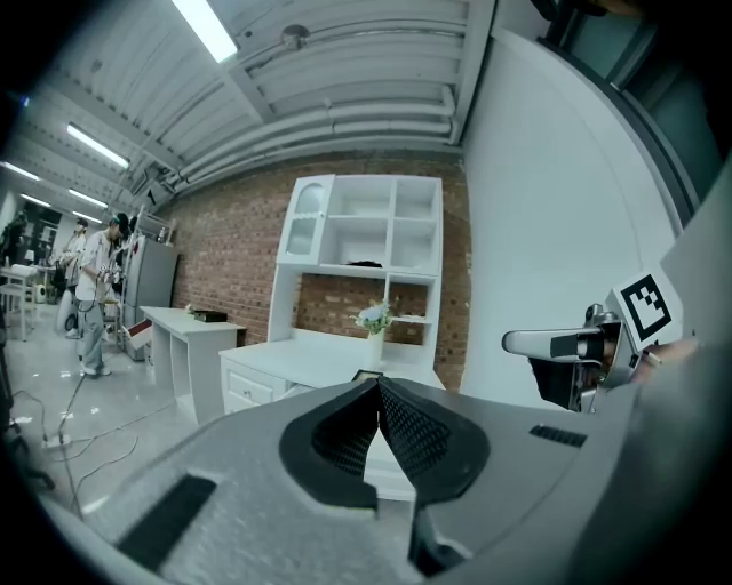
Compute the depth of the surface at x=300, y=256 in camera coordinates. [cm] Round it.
97 centimeters.
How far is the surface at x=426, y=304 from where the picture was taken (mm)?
1123 millimeters.
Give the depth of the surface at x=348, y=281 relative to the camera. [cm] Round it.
123 centimeters.
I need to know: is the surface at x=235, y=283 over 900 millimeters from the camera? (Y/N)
Y.
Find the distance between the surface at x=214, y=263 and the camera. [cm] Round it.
145 centimeters.
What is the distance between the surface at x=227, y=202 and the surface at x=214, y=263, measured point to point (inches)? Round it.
29 inches.
